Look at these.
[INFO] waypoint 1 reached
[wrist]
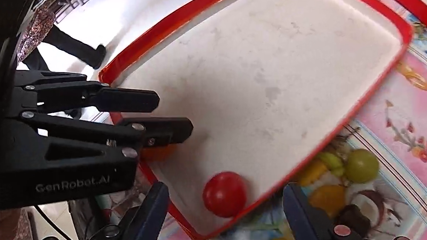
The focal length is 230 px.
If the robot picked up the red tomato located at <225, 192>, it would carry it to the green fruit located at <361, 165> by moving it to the right in the frame.
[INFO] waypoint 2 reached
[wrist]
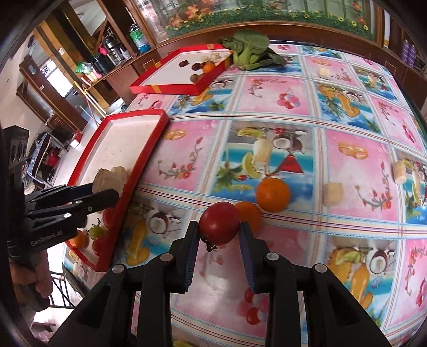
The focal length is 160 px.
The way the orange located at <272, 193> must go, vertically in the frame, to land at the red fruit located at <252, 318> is down.
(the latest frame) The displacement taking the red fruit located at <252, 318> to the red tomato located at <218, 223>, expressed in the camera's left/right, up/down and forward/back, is 3.6 centimeters left, 11.3 centimeters up and 1.6 centimeters back.
